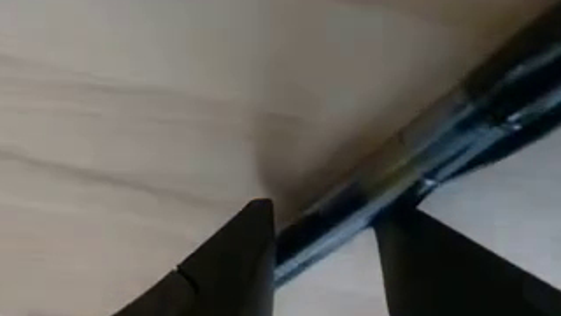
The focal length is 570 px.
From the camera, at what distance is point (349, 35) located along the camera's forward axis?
94mm

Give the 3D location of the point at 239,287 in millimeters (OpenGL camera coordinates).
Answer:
(-5, -16, -71)

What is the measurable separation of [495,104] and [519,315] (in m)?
0.037

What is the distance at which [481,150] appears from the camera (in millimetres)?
95

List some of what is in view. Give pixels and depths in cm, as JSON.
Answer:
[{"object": "black pen", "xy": [488, 129], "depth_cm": 9.3}]

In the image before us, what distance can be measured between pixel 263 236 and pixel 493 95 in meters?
0.043

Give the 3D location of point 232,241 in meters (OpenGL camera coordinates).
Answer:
(-0.007, -0.012, -0.085)

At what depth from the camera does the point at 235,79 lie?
0.100 m

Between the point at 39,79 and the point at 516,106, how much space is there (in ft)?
0.272

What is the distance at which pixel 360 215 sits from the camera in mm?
103

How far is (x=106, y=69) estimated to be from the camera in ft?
0.331

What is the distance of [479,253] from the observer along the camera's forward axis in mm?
80

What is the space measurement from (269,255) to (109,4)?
0.049 m

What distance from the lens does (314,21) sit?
0.303 ft

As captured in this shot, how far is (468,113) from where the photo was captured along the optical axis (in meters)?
0.093

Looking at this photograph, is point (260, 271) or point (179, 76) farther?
point (179, 76)
